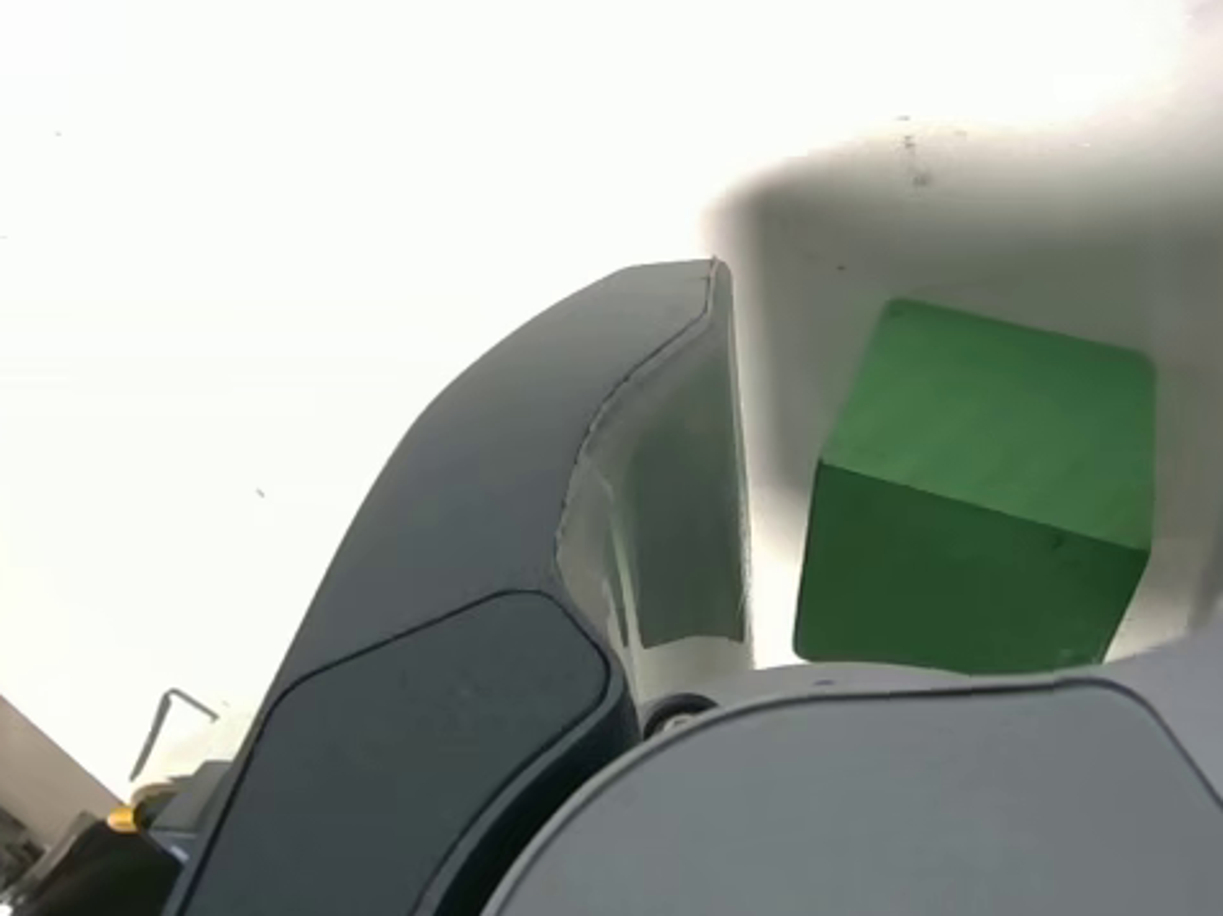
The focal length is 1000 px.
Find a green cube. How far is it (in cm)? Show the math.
Position in the image: (978, 540)
Opposite edges: (818, 474), (1151, 517)
Apparent span = sqrt((1151 - 818)^2 + (517 - 474)^2) = 336 px
Real span: about 4.0 cm
Depth = focal length * real span / apparent span = 1000 * 4.0 / 336 = 11.9 cm
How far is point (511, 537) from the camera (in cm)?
7.9
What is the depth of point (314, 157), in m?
0.176
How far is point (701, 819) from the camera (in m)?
0.056
